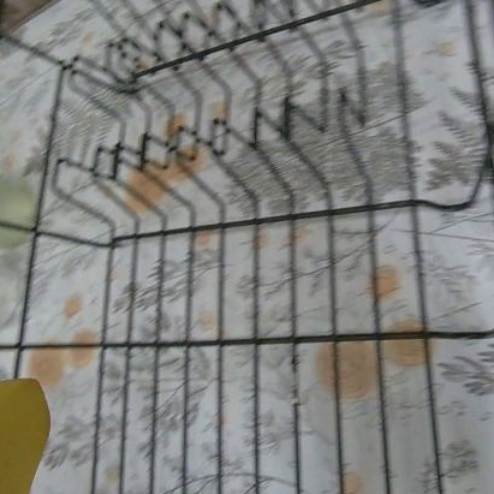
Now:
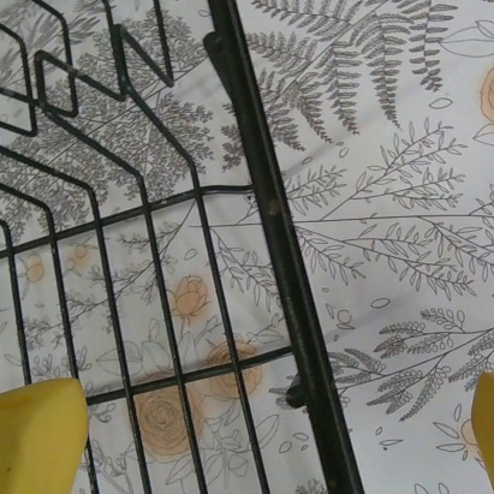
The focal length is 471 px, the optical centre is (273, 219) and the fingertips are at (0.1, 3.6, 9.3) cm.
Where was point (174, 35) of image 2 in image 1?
[400, 84]
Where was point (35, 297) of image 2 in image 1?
[257, 260]
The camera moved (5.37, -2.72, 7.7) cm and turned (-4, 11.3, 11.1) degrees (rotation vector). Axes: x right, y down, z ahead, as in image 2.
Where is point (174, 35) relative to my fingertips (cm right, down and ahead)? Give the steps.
Match in image 1: (400, 84)
Lens distortion: small
Without the rotation = (400, 84) rotated by (4, -11.3, -11.1) degrees = (275, 39)
Parallax in x = 275 - 174 = 101 px
Pixels from centre = 275 - 273 = 2 px
Depth = (focal length × move right - pixels from centre × move ahead) / parallax = (471 × 5.37 - 2 × 7.7) / 101 = (2529.27 - 15.4) / 101 = 2513.87 / 101 = 24.9 cm
Right of the camera = (x - centre x) × depth / focal length = (174 - 273) × 24.9 / 471 = -5.2 cm
Down from the camera = (y - centre y) × depth / focal length = (35 - 219) × 24.9 / 471 = -9.7 cm
Offset = (right, down, depth) - fingertips = (-5.2, -9.7, 24.9) - (0.1, 3.6, 9.3) = (-5.3, -13.3, 15.6) cm
Between the fingers? no
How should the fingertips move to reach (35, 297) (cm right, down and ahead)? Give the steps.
Match in image 1: (257, 260)
Lens distortion: small
Without the rotation = (257, 260) rotated by (4, -11.3, -11.1) degrees = (168, 239)
Parallax in x = 168 - 35 = 133 px
Pixels from centre = 168 - 273 = -105 px
Depth = (focal length × move right - pixels from centre × move ahead) / parallax = (471 × 5.37 - (-105) × 7.7) / 133 = (2529.27 - (-808.5)) / 133 = 3337.77 / 133 = 25.1 cm
Right of the camera = (x - centre x) × depth / focal length = (35 - 273) × 25.1 / 471 = -12.7 cm
Down from the camera = (y - centre y) × depth / focal length = (297 - 219) × 25.1 / 471 = 4.2 cm
Offset = (right, down, depth) - fingertips = (-12.7, 4.2, 25.1) - (0.1, 3.6, 9.3) = (-12.8, 0.6, 15.8) cm
Between the fingers? no
